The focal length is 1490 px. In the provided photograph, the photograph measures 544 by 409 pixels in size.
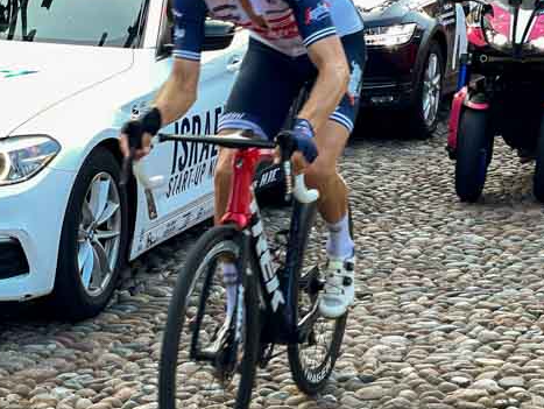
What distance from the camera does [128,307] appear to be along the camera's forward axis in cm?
651

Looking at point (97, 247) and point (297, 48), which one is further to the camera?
point (97, 247)

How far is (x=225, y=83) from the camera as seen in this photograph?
7.33m

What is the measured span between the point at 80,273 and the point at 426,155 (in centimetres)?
489

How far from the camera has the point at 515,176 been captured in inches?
383

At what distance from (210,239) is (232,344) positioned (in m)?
0.39

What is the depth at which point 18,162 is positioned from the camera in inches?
225

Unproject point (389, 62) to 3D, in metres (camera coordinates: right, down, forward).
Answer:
(0.85, -1.02, 10.72)

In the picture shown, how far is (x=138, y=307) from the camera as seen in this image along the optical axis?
6.52m

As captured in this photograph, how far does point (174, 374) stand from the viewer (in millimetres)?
4221

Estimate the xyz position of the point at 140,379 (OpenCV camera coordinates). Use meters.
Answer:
(-0.49, 0.65, 5.62)

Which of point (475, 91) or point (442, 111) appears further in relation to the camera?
point (442, 111)

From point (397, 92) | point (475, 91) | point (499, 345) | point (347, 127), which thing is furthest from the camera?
point (397, 92)

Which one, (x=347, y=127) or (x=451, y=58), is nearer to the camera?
(x=347, y=127)

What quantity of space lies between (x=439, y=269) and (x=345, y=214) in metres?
2.15

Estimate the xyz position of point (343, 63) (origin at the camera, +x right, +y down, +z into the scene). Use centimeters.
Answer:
(22, -44, 469)

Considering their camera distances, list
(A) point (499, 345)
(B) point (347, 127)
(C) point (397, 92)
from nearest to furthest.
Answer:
(B) point (347, 127), (A) point (499, 345), (C) point (397, 92)

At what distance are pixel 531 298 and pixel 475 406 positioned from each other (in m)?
1.54

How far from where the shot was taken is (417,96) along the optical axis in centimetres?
1087

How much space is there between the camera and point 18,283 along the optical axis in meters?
5.78

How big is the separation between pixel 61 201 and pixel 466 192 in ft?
11.9

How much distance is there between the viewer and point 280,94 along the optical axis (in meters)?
5.17

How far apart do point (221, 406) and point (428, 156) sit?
241 inches
